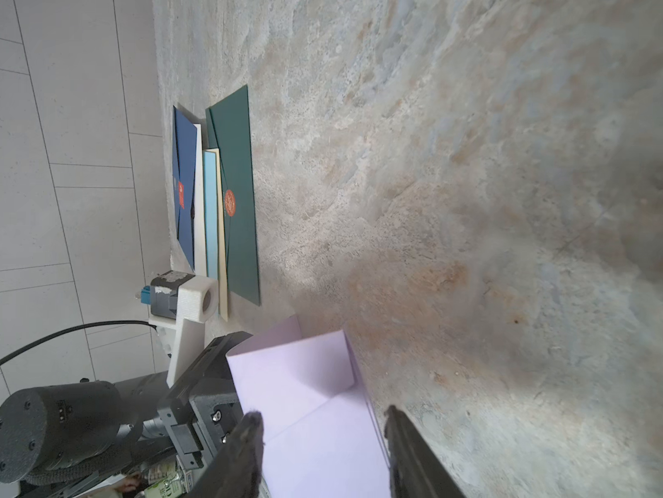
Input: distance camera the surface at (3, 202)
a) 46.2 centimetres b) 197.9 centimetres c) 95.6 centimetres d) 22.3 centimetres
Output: a)
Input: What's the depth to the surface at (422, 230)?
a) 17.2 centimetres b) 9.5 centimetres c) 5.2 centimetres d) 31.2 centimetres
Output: a)
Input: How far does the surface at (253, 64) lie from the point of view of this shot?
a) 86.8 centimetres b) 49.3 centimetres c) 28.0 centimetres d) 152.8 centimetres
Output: c)
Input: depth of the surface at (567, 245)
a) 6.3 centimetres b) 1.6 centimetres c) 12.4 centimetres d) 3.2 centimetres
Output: c)
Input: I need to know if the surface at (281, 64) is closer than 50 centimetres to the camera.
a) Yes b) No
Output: a)
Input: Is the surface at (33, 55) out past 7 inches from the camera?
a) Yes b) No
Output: a)
